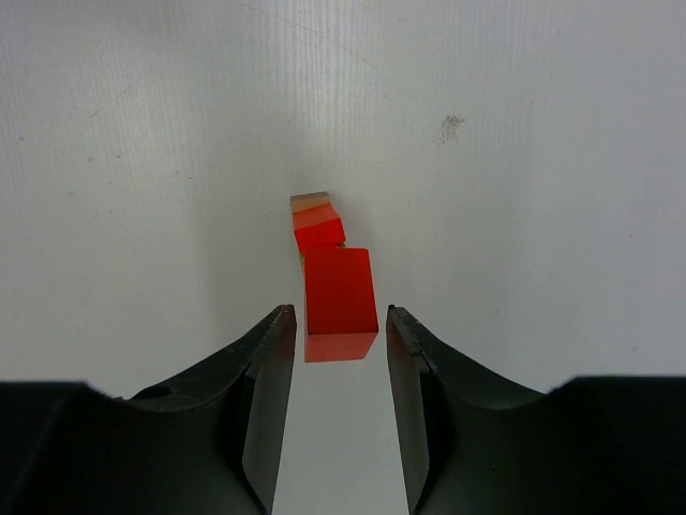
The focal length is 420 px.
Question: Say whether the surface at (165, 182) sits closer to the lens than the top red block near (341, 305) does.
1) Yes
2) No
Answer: 2

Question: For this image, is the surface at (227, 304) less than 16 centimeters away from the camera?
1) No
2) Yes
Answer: 1

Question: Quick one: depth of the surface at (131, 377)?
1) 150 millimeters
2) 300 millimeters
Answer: 2

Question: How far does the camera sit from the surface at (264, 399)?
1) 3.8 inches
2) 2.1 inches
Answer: 1

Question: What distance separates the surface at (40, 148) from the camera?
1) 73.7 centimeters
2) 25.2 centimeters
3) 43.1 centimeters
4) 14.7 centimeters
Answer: 2

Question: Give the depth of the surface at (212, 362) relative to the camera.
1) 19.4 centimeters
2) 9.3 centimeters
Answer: 2

